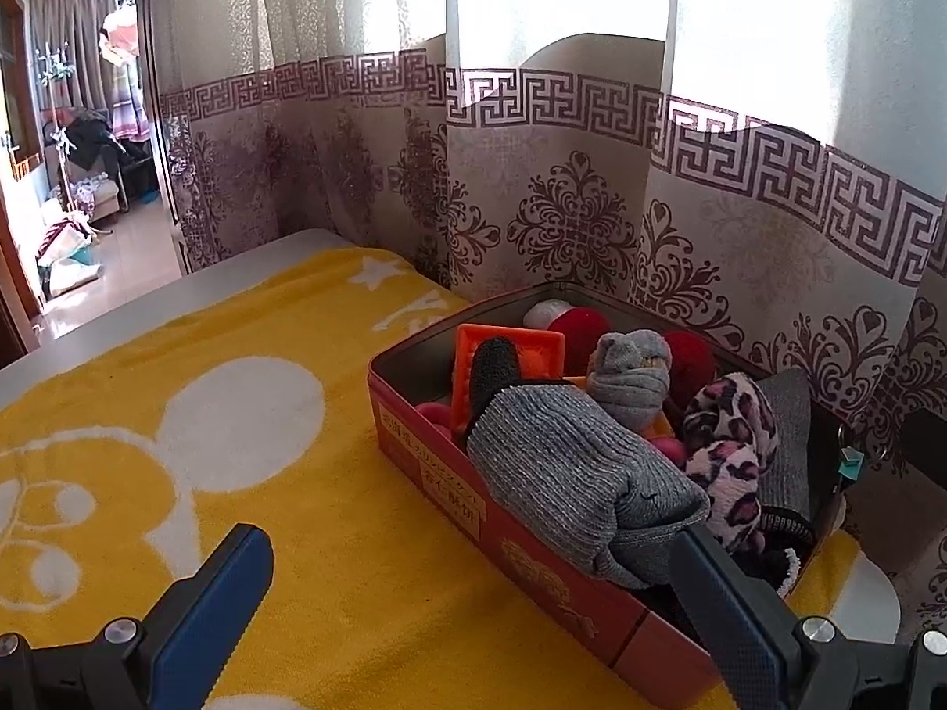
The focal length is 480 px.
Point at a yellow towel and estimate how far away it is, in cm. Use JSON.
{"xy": [395, 701], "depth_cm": 17.4}
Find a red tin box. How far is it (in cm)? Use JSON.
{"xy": [629, 637], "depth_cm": 16.1}
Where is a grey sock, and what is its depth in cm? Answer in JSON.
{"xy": [578, 478], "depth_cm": 15.6}
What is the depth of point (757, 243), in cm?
24.6
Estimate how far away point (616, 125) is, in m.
0.331
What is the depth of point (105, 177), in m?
3.006
